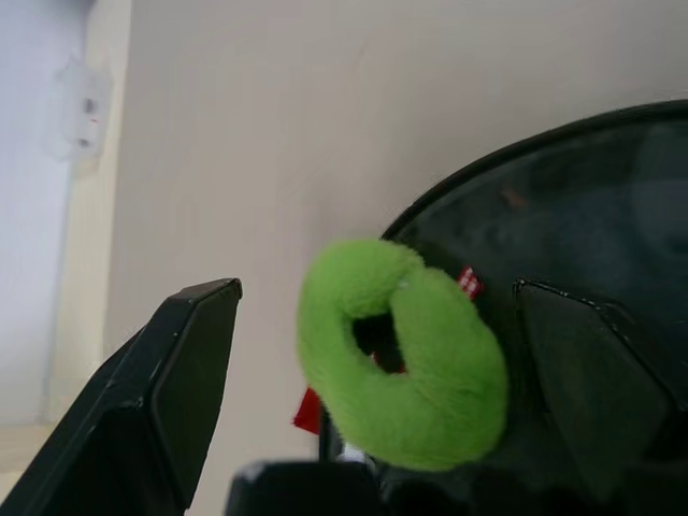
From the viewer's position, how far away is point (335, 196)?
0.192 metres

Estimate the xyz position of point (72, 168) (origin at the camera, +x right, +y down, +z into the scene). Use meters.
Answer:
(-0.379, -0.131, 0.587)

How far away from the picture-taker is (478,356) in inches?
4.38

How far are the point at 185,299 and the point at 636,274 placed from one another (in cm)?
10.2

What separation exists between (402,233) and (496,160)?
0.040 metres

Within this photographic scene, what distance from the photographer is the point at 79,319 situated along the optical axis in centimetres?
48.2

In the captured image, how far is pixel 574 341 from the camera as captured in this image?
0.259ft

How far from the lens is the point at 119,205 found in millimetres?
424

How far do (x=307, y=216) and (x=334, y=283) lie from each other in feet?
0.244

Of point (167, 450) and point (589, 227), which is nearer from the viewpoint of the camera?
point (167, 450)

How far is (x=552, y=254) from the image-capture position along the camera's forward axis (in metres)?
0.114

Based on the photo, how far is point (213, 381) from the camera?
0.266ft

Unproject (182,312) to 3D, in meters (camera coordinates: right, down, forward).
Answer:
(-0.028, 0.009, 0.073)

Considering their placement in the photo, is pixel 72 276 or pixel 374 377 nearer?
pixel 374 377

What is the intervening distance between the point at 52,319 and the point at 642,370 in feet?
2.135

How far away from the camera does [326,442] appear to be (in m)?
0.165

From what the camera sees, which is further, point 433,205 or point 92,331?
point 92,331

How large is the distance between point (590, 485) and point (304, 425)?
4.70 inches

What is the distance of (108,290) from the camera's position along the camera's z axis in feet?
1.371

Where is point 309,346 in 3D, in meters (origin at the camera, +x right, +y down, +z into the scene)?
(-0.011, 0.028, 0.137)

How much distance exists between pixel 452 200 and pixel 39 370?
59.9cm

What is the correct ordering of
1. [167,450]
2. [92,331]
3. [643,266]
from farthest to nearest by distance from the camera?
1. [92,331]
2. [643,266]
3. [167,450]

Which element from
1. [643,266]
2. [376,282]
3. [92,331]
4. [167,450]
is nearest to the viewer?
[167,450]
